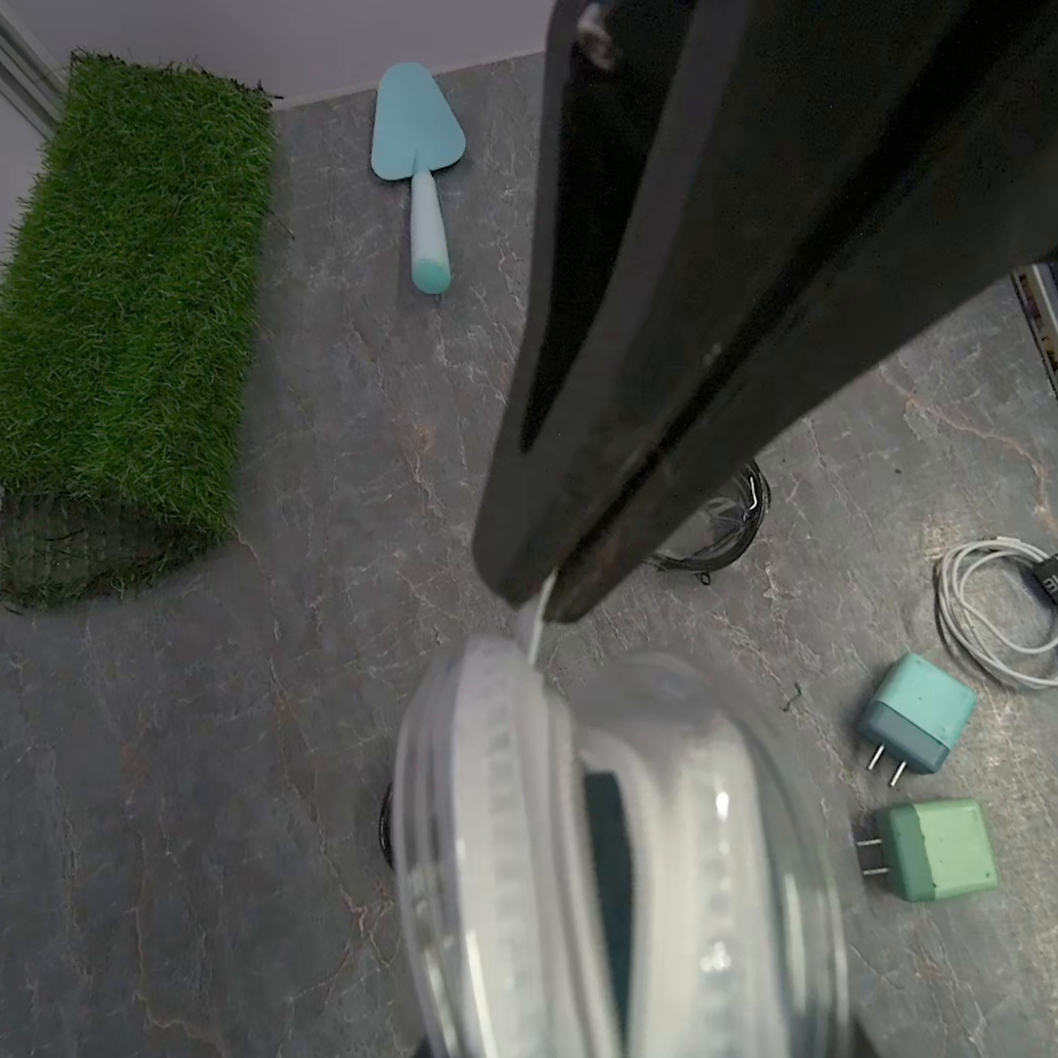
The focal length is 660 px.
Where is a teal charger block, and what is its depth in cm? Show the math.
Pixel: (915, 714)
Edges: (893, 754), (945, 673)
Apparent span = sqrt((945 - 893)**2 + (754 - 673)**2) = 96 px
Physical span ~ 4.8 cm
Depth = focal length * physical span / apparent span = 660 * 4.8 / 96 = 33.0 cm
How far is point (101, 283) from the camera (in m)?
0.455
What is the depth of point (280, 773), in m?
0.387
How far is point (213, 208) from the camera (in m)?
0.468
